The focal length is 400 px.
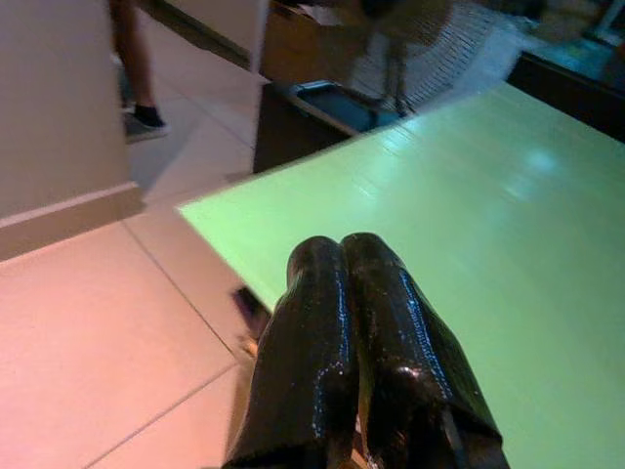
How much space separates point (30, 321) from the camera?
792 millimetres

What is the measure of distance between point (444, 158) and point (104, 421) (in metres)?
0.709

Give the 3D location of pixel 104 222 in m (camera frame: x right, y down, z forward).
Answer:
(-0.519, -0.017, 0.993)

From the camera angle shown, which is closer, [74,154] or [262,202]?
[262,202]

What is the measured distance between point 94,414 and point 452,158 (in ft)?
2.385

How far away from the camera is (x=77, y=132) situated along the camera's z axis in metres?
0.846

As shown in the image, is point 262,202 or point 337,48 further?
point 337,48

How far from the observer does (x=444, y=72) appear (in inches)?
30.47

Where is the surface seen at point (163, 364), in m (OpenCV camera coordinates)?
(-0.293, 0.266, 0.780)

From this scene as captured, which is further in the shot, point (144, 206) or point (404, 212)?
point (144, 206)

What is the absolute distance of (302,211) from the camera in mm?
326

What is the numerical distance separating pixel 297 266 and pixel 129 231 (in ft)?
3.308

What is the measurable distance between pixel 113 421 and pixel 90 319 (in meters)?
0.217

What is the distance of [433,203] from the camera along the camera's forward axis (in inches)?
14.95

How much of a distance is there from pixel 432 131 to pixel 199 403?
2.068 ft

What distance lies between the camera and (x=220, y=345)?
2.719 ft

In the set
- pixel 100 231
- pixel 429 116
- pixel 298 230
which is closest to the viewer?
pixel 298 230

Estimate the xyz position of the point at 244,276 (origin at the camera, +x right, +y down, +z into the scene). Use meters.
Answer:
(-0.045, 0.031, 0.264)

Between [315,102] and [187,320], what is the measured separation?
0.602 m

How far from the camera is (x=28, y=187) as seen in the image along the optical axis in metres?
0.844

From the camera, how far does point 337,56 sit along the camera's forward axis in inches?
36.10

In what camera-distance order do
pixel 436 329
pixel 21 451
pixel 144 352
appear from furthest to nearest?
pixel 144 352, pixel 21 451, pixel 436 329

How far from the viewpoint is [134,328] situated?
81.6 centimetres
